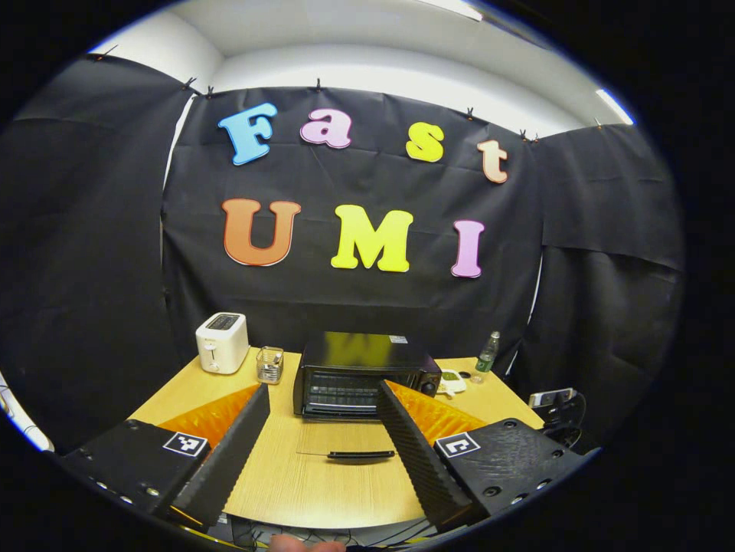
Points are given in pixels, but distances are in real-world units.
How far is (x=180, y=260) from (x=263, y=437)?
785 mm

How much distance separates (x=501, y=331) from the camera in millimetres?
1057

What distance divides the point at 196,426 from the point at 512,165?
1456 millimetres

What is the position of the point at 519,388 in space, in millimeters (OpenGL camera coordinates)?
(829, -643, -971)

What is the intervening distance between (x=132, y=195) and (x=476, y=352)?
1.63 metres

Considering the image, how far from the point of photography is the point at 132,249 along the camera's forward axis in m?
0.54

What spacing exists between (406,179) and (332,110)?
0.49 metres

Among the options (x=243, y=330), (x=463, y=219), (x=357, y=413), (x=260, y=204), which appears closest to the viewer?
(x=357, y=413)

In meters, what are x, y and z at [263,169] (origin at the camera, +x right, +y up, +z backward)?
(-0.400, 0.492, -0.835)

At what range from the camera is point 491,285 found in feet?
3.44

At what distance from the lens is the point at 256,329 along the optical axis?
876 millimetres

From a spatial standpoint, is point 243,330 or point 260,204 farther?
point 260,204

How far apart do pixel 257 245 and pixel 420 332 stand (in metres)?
0.80

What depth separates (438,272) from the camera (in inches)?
41.33

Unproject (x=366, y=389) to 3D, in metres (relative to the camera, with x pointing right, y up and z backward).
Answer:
(0.006, -0.336, -0.578)

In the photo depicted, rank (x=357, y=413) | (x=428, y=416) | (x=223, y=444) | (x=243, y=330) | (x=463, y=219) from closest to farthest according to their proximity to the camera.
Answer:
1. (x=223, y=444)
2. (x=428, y=416)
3. (x=357, y=413)
4. (x=243, y=330)
5. (x=463, y=219)

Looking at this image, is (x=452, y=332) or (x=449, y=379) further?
(x=452, y=332)

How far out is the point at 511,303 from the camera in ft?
3.40

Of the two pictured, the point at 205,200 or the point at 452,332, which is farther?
the point at 452,332

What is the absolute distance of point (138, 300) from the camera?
58.1 cm

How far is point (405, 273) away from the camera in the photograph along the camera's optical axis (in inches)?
40.81

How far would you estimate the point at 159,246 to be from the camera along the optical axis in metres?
0.67

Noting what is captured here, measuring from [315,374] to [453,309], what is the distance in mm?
776
